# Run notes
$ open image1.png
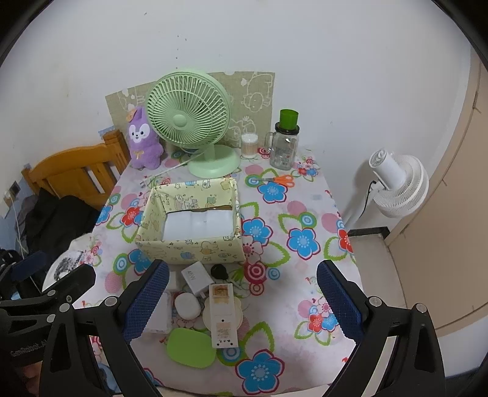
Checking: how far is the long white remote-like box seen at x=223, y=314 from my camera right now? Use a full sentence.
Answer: Along the camera's viewing axis, the long white remote-like box seen at x=223, y=314 is 28.6 cm out.
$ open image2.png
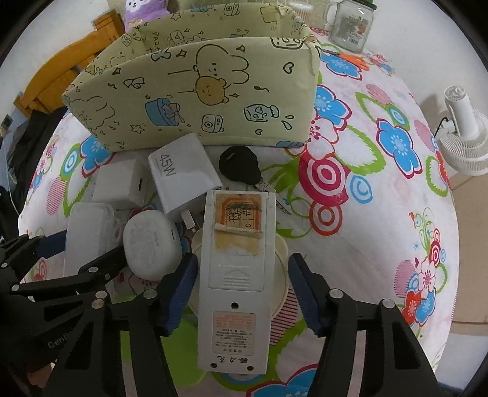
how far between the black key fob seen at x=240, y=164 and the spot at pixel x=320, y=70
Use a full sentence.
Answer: The black key fob seen at x=240, y=164 and the spot at pixel x=320, y=70 sit about 20.8 cm from each other.
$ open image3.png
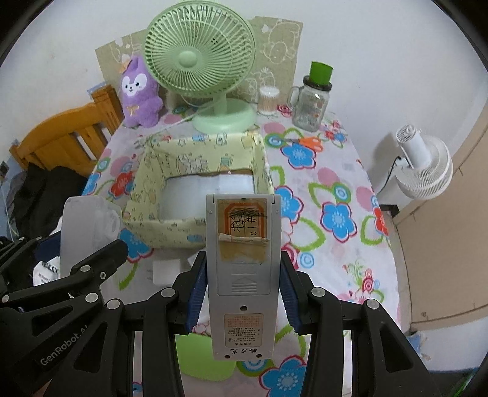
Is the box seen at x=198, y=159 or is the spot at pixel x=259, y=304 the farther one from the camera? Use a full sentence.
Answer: Of the two, the box seen at x=198, y=159 and the spot at pixel x=259, y=304, the farther is the box seen at x=198, y=159.
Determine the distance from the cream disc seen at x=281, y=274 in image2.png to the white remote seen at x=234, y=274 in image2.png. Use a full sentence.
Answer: Taking depth into account, the cream disc seen at x=281, y=274 in image2.png and the white remote seen at x=234, y=274 in image2.png are 3.7 cm apart.
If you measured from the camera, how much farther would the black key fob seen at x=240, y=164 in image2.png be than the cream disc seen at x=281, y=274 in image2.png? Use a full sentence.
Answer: The difference in camera distance, the black key fob seen at x=240, y=164 in image2.png minus the cream disc seen at x=281, y=274 in image2.png, is 3.2 cm.
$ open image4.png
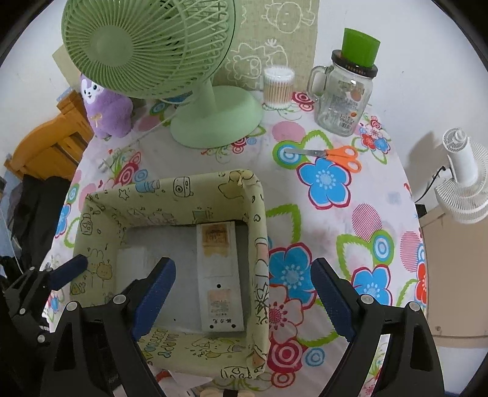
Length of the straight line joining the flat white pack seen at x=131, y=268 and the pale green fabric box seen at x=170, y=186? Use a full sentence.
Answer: A string stretched from the flat white pack seen at x=131, y=268 to the pale green fabric box seen at x=170, y=186 would measure 11.5 cm.
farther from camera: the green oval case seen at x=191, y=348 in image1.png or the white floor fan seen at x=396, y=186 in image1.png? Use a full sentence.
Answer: Measured from the camera, the farther of the green oval case seen at x=191, y=348 in image1.png and the white floor fan seen at x=396, y=186 in image1.png is the white floor fan.
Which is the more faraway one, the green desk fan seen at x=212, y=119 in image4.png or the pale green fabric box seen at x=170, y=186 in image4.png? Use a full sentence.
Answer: Out of the green desk fan seen at x=212, y=119 in image4.png and the pale green fabric box seen at x=170, y=186 in image4.png, the one further from the camera is the green desk fan.
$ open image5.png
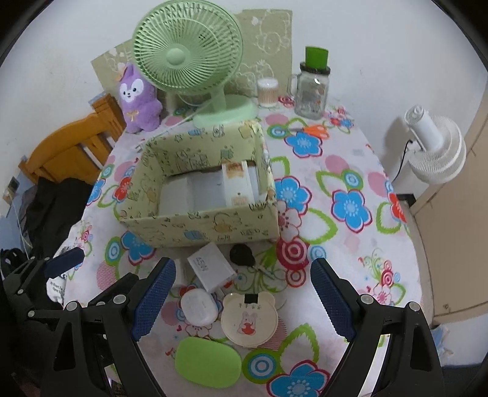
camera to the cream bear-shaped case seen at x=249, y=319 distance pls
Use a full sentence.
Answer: The photo places the cream bear-shaped case seen at x=249, y=319 at a depth of 21.1 cm.
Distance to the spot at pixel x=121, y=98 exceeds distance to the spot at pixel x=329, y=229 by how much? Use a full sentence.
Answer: Relative to the camera, the spot at pixel x=121, y=98 is deeper than the spot at pixel x=329, y=229 by 11.7 cm.
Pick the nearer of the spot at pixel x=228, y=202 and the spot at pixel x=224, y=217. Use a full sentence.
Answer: Of the two, the spot at pixel x=228, y=202 and the spot at pixel x=224, y=217, the one nearest the camera is the spot at pixel x=224, y=217.
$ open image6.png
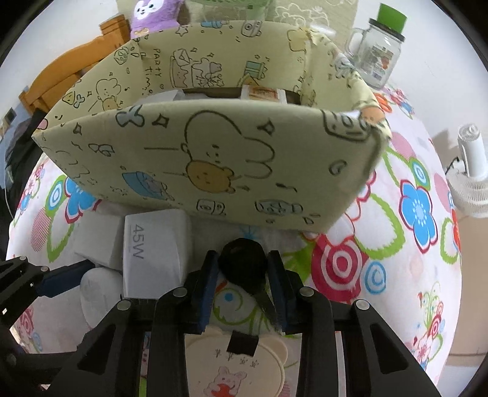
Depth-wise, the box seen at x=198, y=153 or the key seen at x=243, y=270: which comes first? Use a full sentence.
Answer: Of the key seen at x=243, y=270 and the box seen at x=198, y=153, the one nearer the lens is the box.
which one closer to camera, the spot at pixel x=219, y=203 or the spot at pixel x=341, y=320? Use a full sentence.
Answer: Looking at the spot at pixel x=219, y=203 and the spot at pixel x=341, y=320, what sits nearer the lens is the spot at pixel x=341, y=320.
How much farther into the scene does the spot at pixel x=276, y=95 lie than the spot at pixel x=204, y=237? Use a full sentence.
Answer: Subtracting the depth of the spot at pixel x=204, y=237 from that of the spot at pixel x=276, y=95 gives 2.2 cm.
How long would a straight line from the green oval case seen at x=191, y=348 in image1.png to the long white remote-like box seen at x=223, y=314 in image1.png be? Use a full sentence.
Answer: The distance from the green oval case seen at x=191, y=348 in image1.png to the long white remote-like box seen at x=223, y=314 in image1.png is 9.4 cm.
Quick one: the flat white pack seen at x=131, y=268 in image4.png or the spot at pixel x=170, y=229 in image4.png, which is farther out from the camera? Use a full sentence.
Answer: Comparing the spot at pixel x=170, y=229 in image4.png with the flat white pack seen at x=131, y=268 in image4.png, the object at greater depth is the spot at pixel x=170, y=229 in image4.png.
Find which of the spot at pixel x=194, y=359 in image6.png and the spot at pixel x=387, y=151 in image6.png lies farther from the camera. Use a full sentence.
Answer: Between the spot at pixel x=194, y=359 in image6.png and the spot at pixel x=387, y=151 in image6.png, the object deeper in the scene is the spot at pixel x=387, y=151 in image6.png.
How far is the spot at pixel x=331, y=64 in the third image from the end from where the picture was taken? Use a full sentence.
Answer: The range from the camera to the spot at pixel x=331, y=64 in the third image from the end is 26.6 cm.
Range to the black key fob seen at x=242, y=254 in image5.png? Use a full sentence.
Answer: In camera coordinates, the black key fob seen at x=242, y=254 in image5.png has a depth of 26.3 cm.
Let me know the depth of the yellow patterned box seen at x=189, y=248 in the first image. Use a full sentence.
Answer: The yellow patterned box seen at x=189, y=248 in the first image is at a depth of 31.4 cm.
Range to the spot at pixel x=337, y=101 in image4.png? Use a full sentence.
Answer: The distance from the camera to the spot at pixel x=337, y=101 in image4.png is 22.4 cm.
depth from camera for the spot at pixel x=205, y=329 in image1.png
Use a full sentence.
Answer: The spot at pixel x=205, y=329 in image1.png sits 28.9 cm from the camera.
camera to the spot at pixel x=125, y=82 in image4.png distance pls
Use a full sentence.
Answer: The distance between the camera and the spot at pixel x=125, y=82 in image4.png comes out to 13.8 cm.
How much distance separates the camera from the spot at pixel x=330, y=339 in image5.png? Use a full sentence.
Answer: The z-distance from the camera to the spot at pixel x=330, y=339 in image5.png is 18.9 cm.
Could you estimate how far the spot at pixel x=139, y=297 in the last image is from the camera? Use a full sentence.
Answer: The spot at pixel x=139, y=297 in the last image is at a depth of 9.2 cm.
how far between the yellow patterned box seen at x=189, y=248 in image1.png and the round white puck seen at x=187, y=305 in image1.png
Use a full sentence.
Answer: The direct distance between the yellow patterned box seen at x=189, y=248 in image1.png and the round white puck seen at x=187, y=305 in image1.png works out to 11.3 cm.
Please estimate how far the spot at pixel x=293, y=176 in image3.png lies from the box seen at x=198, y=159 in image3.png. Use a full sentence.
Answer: As the crow flies, the spot at pixel x=293, y=176 in image3.png to the box seen at x=198, y=159 in image3.png is 19.1 cm.
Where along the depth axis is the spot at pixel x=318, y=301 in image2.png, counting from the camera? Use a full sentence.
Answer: The z-distance from the camera to the spot at pixel x=318, y=301 in image2.png is 7.0 cm.
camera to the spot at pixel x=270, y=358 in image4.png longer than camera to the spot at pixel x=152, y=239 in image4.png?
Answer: no
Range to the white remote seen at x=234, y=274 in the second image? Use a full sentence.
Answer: The white remote seen at x=234, y=274 in the second image has a depth from the camera of 10.2 cm.
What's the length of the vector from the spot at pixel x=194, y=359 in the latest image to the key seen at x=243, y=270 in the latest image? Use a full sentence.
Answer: The estimated distance from the key seen at x=243, y=270 in the latest image to the spot at pixel x=194, y=359 in the latest image is 7.1 cm.
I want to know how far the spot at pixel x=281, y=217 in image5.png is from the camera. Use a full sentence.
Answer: The camera sees the spot at pixel x=281, y=217 in image5.png at a depth of 29.0 cm.
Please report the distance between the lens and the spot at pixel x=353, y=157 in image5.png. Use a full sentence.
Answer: From the lens, the spot at pixel x=353, y=157 in image5.png is about 34.1 cm away.
